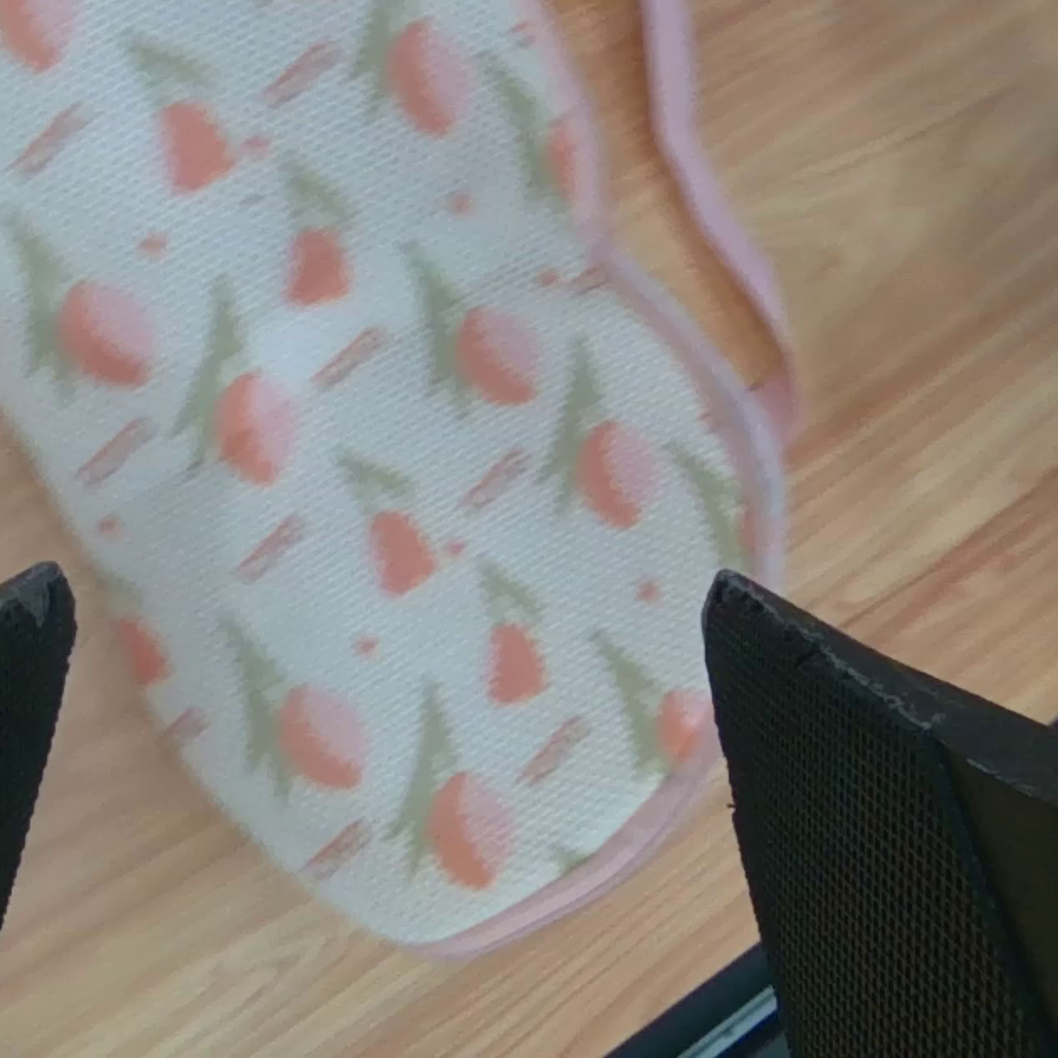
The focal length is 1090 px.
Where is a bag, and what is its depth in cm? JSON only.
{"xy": [309, 351], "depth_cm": 29.5}
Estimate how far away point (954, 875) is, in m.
0.082
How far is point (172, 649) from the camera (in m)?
0.292
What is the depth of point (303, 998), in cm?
31.3
